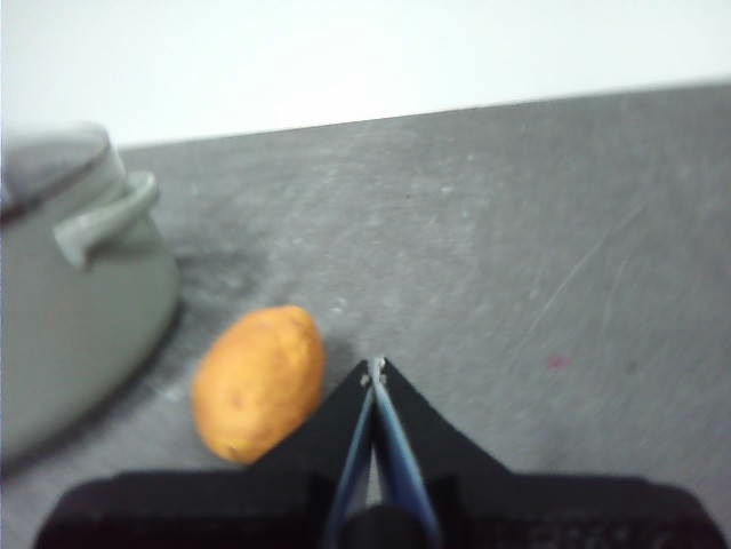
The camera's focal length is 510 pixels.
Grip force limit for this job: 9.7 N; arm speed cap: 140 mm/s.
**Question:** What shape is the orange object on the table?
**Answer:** A rounded, lumpy oval

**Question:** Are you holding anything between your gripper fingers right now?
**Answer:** No, there is nothing between the gripper fingers.

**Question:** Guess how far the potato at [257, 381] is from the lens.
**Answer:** approx. 0.256 meters

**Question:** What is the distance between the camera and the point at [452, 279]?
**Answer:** approx. 0.382 meters

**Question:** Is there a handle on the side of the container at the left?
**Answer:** Yes, there is a handle on its side.

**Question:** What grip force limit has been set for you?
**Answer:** 9.7 N

